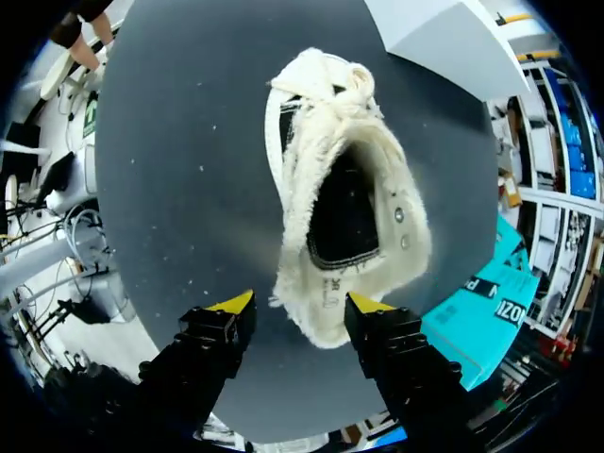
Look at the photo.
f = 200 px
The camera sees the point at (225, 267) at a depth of 17.6 cm.
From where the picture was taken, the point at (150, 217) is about 15.0 cm away.
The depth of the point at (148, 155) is 13.9 cm.
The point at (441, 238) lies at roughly 24.1 cm from the camera.
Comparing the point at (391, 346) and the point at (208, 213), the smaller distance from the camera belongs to the point at (391, 346).
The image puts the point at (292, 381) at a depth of 22.6 cm.
